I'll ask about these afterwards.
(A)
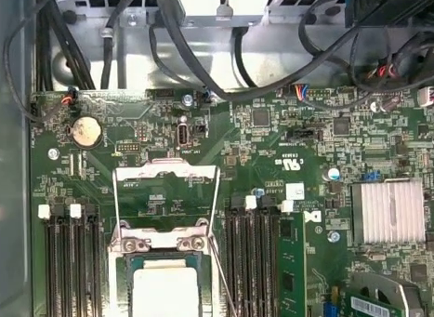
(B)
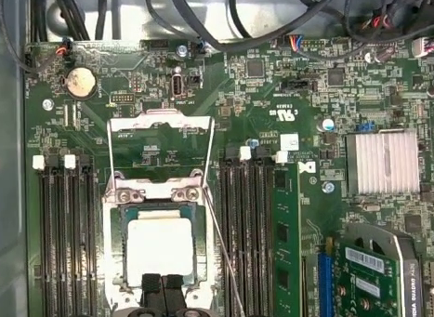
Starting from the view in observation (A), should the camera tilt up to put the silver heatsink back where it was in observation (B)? no
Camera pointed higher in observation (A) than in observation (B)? yes
